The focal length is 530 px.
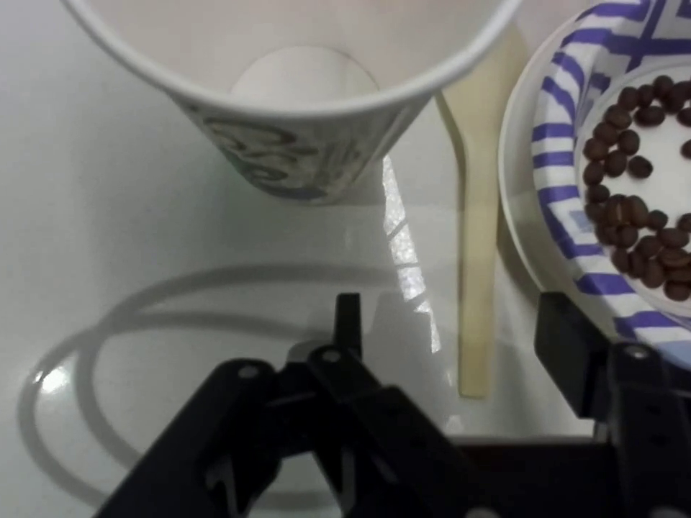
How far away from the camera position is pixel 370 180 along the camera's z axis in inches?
7.90

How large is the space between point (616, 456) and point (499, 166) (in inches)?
5.11

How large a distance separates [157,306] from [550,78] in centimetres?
15.6

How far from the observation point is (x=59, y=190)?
19.3cm

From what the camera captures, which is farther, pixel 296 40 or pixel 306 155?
pixel 296 40

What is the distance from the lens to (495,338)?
0.196m

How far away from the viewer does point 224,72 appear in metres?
0.185

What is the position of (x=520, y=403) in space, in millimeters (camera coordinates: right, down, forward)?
(65, 54, 193)

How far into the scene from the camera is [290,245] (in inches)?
7.71

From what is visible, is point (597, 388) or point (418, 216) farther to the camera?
point (418, 216)

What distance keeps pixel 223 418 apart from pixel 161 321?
0.324 ft

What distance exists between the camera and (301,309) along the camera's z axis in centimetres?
19.3

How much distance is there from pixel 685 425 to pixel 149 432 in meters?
0.161

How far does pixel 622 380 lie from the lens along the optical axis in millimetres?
107

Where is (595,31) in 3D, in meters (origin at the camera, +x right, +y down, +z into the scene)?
(0.083, -0.076, 0.175)

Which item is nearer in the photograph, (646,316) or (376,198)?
(646,316)

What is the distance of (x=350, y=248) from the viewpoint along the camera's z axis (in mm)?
197
